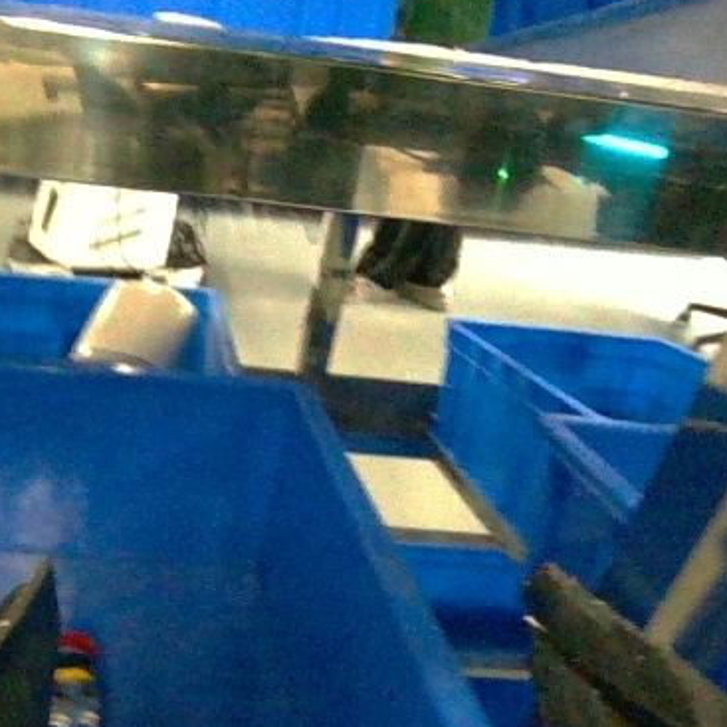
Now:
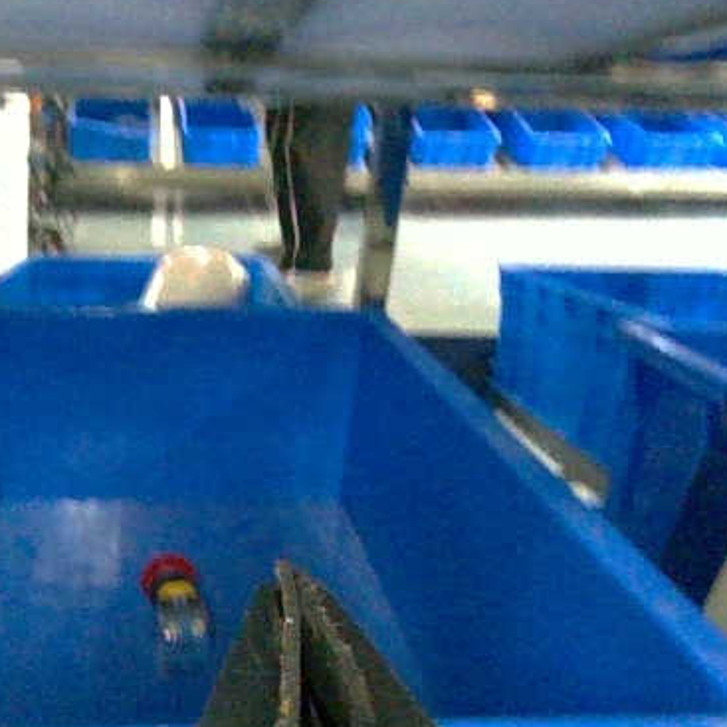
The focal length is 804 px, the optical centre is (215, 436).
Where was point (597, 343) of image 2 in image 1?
[527, 416]
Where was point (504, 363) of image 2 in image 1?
[444, 415]
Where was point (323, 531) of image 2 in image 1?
[234, 601]
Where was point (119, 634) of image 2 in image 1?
hidden
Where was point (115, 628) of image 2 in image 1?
hidden
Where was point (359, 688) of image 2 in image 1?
on the gripper
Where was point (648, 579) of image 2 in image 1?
out of view
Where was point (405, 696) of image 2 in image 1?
on the gripper
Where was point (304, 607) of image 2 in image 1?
on the gripper
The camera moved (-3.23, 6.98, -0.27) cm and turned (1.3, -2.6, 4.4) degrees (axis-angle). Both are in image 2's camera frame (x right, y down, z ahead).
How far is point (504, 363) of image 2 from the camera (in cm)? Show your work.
Same point in image 1: (444, 415)
Lens distortion: small
Without the rotation = (444, 415) rotated by (-1.3, 2.6, -4.4) degrees = (482, 414)
Disparity in y = 414 − 363 = 51 px
Pixels from centre = 414 − 436 = -22 px
Depth = (focal length × move down − pixels from centre × move ahead) / disparity = (804 × 6.98 − (-22) × (-0.27)) / 51 = (5611.92 − 5.94) / 51 = 5605.98 / 51 = 109.9 cm
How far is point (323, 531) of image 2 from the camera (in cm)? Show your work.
Same point in image 1: (234, 601)
Lens distortion: small
Without the rotation = (234, 601) rotated by (-1.3, 2.6, -4.4) degrees = (284, 617)
Disparity in y = 617 − 531 = 86 px
Pixels from centre = 617 − 436 = 181 px
Depth = (focal length × move down − pixels from centre × move ahead) / disparity = (804 × 6.98 − 181 × (-0.27)) / 86 = (5611.92 − (-48.87)) / 86 = 5660.79 / 86 = 65.8 cm
